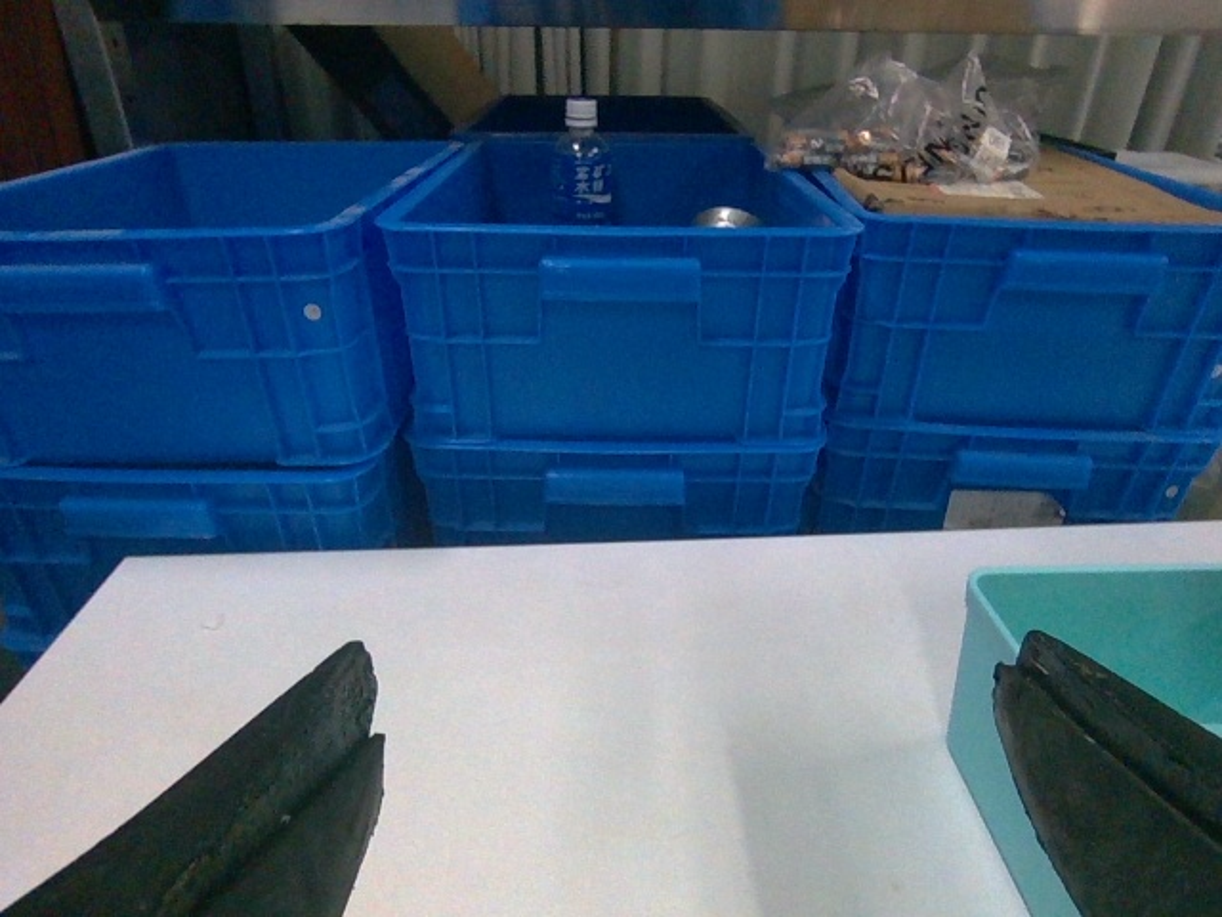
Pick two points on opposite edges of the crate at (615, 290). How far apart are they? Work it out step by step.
True size ≈ 28.9 cm
Edges: (403, 290), (837, 290)
Size in pixels = 837 - 403 = 434 px
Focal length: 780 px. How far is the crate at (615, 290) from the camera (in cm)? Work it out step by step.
Distance = focal length · true size / size in pixels = 780 · 28.9 / 434 = 51.9 cm
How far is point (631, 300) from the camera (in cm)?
49.8
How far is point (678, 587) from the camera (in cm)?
51.2
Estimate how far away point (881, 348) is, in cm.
58.2
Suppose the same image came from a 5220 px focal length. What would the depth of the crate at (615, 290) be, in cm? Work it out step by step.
Distance = focal length · true size / size in pixels = 5220 · 28.9 / 434 = 347.6 cm
